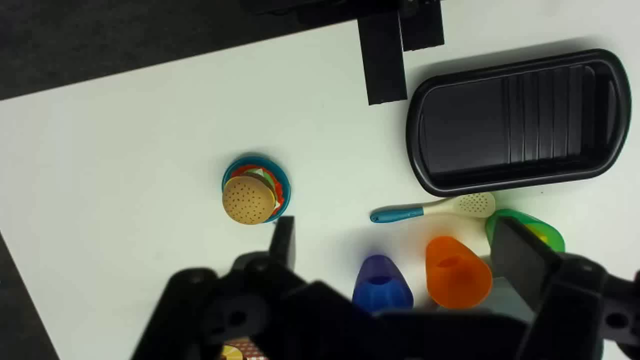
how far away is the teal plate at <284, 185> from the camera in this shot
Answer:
51 cm
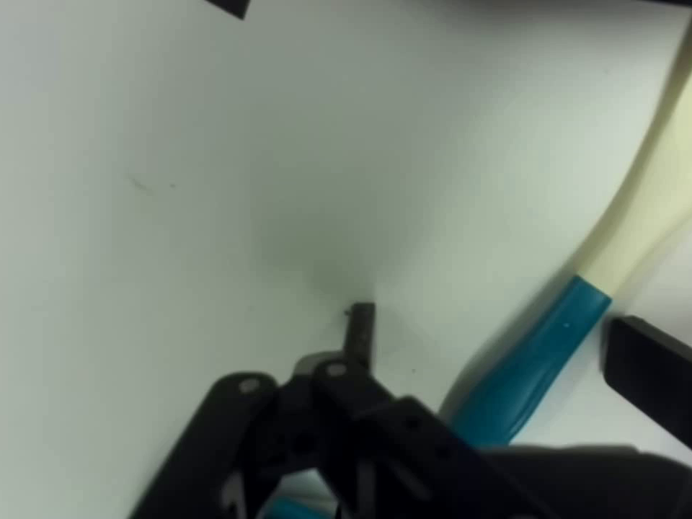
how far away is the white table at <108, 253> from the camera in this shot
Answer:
18 cm
